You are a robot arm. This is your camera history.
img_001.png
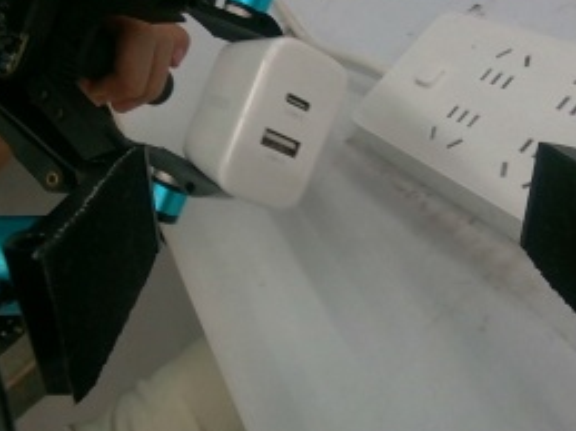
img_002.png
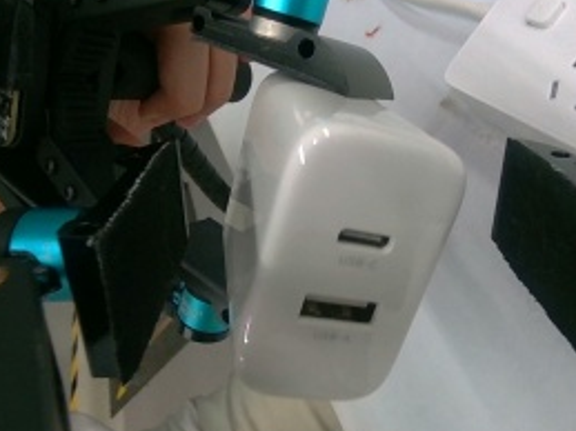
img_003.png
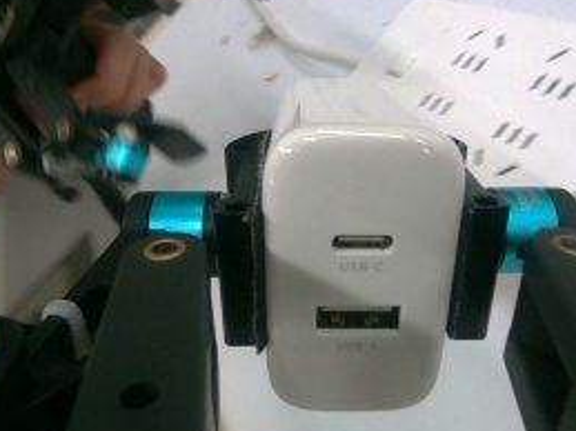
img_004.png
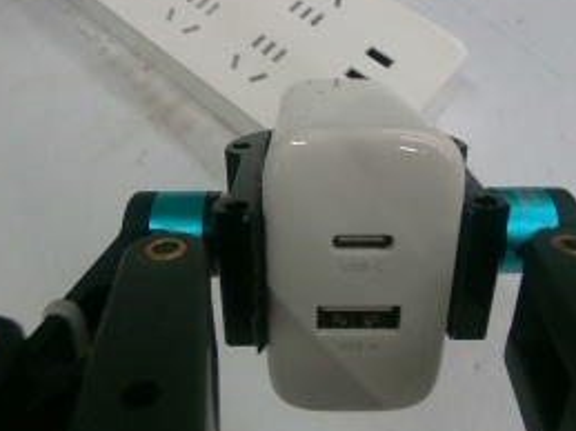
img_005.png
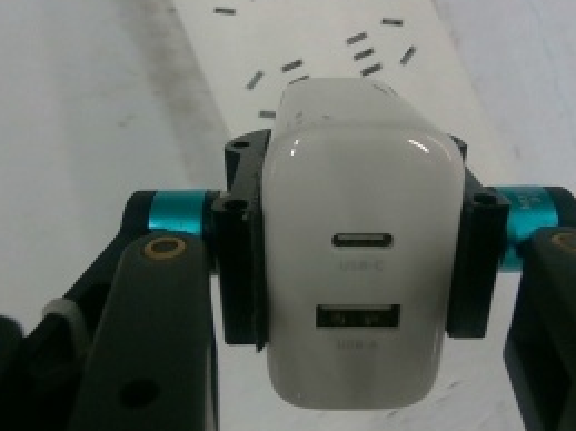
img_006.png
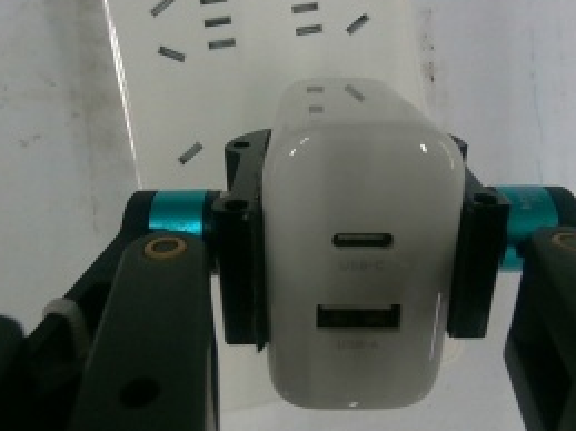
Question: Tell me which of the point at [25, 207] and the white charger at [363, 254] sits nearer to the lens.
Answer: The white charger at [363, 254].

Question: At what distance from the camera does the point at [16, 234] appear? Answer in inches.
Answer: 6.5 inches.

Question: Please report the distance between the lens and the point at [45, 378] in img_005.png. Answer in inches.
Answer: 2.5 inches.

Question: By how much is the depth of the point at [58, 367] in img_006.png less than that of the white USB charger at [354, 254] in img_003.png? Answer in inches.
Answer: 0.8 inches.

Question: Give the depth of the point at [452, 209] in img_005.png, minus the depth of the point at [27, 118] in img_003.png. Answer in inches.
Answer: -4.2 inches.

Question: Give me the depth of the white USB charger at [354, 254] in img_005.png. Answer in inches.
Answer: 3.3 inches.

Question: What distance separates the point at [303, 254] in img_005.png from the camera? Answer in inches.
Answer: 3.3 inches.

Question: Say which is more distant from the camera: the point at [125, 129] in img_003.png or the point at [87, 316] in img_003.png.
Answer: The point at [125, 129] in img_003.png.

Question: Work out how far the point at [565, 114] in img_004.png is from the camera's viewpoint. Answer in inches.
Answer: 8.7 inches.

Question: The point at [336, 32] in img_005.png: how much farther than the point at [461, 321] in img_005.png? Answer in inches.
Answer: 3.1 inches.

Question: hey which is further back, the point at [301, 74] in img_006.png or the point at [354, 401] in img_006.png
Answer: The point at [301, 74] in img_006.png.

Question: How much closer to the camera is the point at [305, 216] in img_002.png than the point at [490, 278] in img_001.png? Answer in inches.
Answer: 5.5 inches.

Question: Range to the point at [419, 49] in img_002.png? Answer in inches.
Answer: 10.9 inches.

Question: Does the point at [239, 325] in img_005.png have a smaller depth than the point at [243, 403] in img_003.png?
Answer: Yes.

